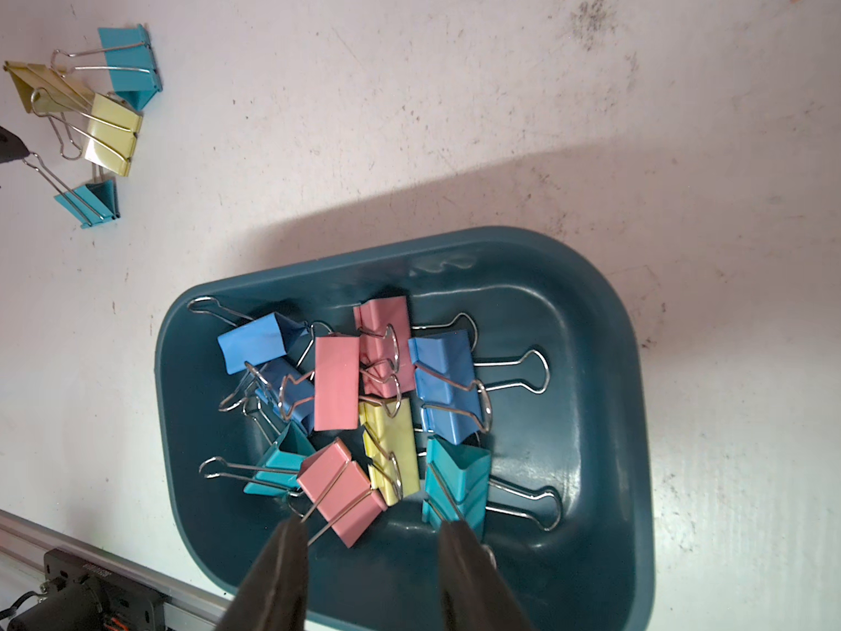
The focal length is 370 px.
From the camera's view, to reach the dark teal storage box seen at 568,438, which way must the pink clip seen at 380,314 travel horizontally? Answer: right
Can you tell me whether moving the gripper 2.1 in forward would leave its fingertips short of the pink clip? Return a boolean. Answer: true
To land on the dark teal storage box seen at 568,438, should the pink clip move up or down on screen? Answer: down
